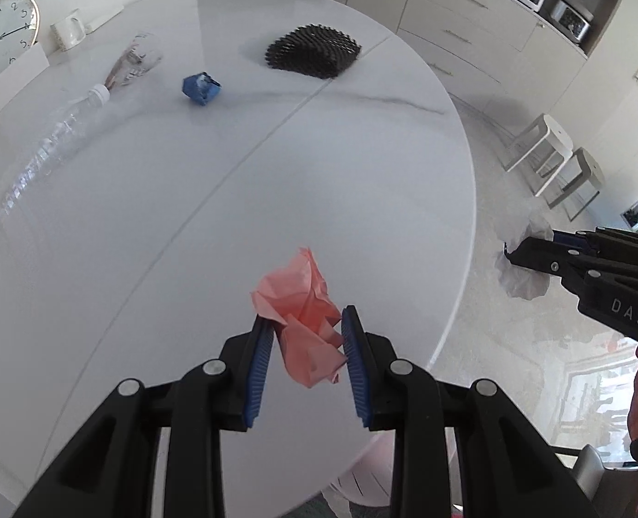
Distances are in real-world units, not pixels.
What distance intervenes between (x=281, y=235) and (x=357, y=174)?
0.331ft

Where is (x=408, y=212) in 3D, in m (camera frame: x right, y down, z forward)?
(0.087, -0.044, 0.261)

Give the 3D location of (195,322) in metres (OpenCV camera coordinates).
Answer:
(-0.093, 0.049, 0.196)

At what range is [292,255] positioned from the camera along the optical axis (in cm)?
22.8

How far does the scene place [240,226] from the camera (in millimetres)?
230

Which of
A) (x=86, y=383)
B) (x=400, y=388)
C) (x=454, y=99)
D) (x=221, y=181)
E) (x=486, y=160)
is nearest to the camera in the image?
(x=400, y=388)

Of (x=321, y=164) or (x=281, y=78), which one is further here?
(x=281, y=78)

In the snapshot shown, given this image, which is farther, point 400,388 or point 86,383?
point 86,383

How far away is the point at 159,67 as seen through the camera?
0.306m

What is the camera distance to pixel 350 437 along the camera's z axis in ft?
0.595

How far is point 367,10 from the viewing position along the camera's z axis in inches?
52.36

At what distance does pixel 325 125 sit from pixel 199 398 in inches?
11.64

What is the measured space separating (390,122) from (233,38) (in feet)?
1.023

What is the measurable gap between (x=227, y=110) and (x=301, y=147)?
0.339 ft

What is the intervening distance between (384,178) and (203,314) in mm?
210

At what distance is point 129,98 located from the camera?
0.900 ft

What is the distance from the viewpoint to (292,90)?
30.8 centimetres

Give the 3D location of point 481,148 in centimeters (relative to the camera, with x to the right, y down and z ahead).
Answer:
(102.5, -68.1, 146.9)

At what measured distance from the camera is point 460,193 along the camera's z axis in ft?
0.934

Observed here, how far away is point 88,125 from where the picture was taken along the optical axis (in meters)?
0.250

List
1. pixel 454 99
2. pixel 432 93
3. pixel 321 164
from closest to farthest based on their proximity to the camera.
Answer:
pixel 321 164 < pixel 432 93 < pixel 454 99

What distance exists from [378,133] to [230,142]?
164 mm

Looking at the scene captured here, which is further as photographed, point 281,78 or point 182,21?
point 182,21
